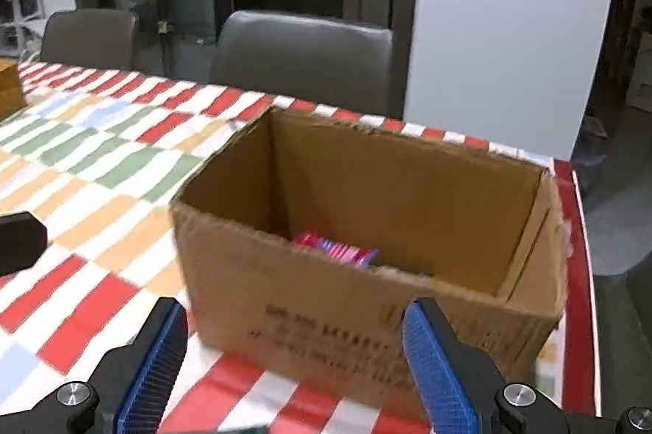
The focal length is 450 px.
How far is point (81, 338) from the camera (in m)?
0.34
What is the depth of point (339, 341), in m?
0.26
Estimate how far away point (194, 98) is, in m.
0.74
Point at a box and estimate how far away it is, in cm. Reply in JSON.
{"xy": [474, 219], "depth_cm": 33.6}
